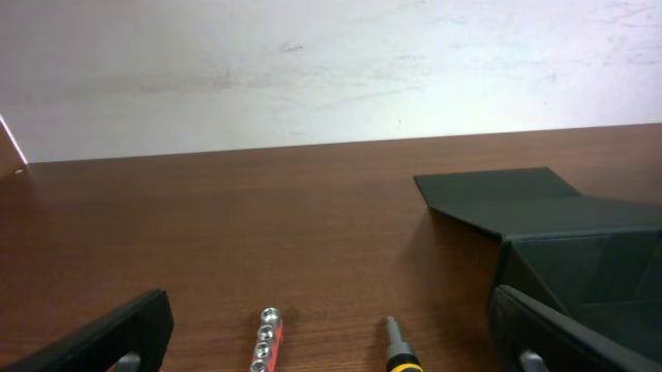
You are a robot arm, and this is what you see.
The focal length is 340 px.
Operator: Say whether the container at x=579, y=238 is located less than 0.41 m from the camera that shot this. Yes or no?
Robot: yes
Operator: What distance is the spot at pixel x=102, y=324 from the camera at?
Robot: 0.070 m
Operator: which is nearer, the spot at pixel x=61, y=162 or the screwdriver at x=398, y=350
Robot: the screwdriver at x=398, y=350
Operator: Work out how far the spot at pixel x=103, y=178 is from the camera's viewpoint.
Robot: 0.554 m
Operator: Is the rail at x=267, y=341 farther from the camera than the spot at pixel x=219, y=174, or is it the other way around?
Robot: the spot at pixel x=219, y=174
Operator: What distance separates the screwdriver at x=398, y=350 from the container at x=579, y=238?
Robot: 0.161 m
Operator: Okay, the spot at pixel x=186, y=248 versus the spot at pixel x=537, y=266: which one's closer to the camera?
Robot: the spot at pixel x=537, y=266
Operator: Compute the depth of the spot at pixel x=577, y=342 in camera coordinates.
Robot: 0.063 m
